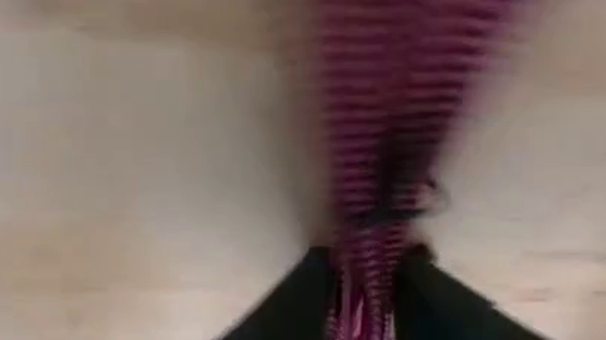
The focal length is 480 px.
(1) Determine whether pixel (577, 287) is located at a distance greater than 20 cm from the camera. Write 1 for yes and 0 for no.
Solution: 0
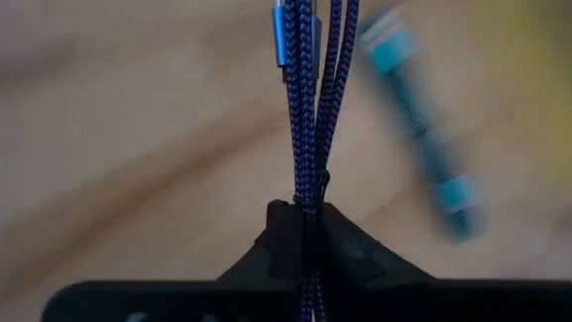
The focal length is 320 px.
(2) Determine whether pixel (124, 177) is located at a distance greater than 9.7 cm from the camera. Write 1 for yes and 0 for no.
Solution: 1
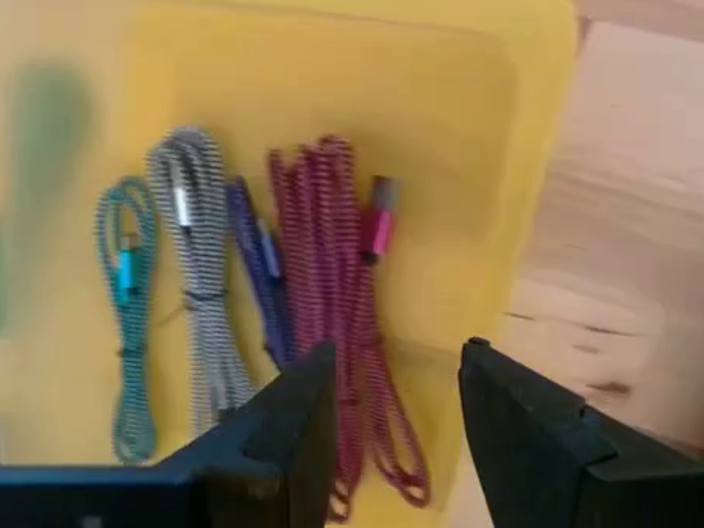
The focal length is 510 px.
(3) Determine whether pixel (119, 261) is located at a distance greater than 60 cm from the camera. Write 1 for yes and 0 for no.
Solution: 0
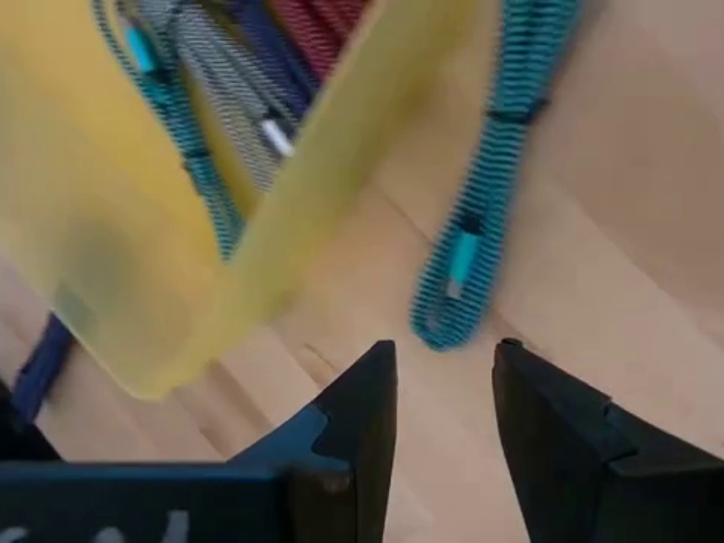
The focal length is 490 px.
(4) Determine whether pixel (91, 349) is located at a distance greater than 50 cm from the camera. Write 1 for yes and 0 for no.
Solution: 0
